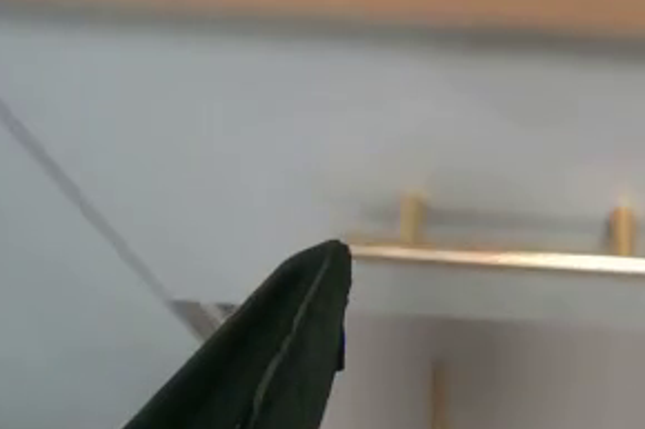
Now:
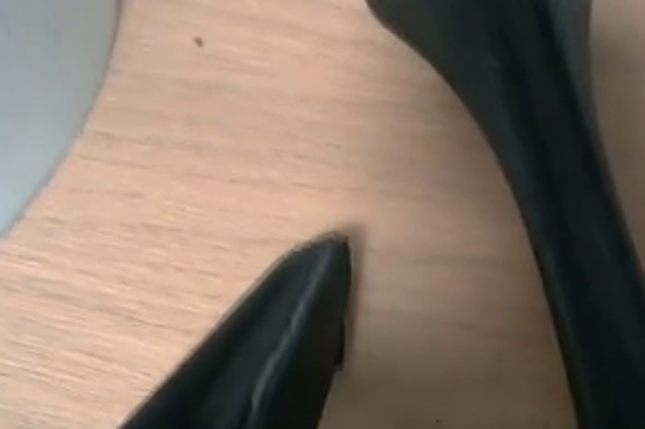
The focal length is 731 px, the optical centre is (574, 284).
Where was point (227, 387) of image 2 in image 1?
on the gripper
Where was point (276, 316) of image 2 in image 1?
on the gripper
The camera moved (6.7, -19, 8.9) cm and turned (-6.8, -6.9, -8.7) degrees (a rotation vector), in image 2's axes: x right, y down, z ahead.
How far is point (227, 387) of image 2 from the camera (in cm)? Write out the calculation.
Same point in image 1: it moves with the camera, so can't triangulate
Estimated depth: about 9.1 cm
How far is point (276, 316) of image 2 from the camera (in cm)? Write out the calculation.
Same point in image 1: it moves with the camera, so can't triangulate
Estimated depth: about 10.4 cm
